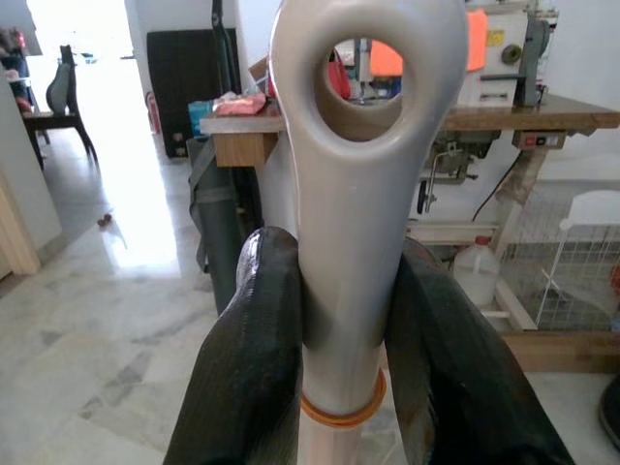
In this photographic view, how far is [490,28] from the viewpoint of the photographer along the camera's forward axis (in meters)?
0.934

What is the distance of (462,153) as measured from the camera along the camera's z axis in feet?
3.894

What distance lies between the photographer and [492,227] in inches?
52.39

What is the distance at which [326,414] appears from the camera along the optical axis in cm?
10.5

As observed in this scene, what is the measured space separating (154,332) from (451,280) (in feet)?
4.411

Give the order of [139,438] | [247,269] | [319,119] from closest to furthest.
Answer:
[319,119] < [247,269] < [139,438]

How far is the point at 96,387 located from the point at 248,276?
1.235 metres

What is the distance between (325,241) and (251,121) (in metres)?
0.898

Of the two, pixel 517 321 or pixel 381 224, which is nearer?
pixel 381 224

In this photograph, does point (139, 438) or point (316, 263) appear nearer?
point (316, 263)

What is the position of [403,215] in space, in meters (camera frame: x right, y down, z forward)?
(0.016, -0.003, 0.070)

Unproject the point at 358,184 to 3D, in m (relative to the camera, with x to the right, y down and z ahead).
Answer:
(0.007, -0.007, 0.063)

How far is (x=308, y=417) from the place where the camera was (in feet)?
0.354

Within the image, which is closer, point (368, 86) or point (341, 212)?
point (341, 212)

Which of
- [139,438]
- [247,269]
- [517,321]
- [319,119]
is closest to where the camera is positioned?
[319,119]

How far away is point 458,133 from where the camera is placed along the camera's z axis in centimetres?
101.7

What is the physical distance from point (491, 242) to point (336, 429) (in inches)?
54.95

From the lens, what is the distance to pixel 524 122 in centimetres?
89.7

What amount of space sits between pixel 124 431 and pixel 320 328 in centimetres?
109.7

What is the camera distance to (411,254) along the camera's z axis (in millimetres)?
87

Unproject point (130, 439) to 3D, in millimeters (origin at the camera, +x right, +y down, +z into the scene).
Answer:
(-444, 501, 940)

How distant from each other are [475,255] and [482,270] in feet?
0.176

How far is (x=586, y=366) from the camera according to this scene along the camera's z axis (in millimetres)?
1049
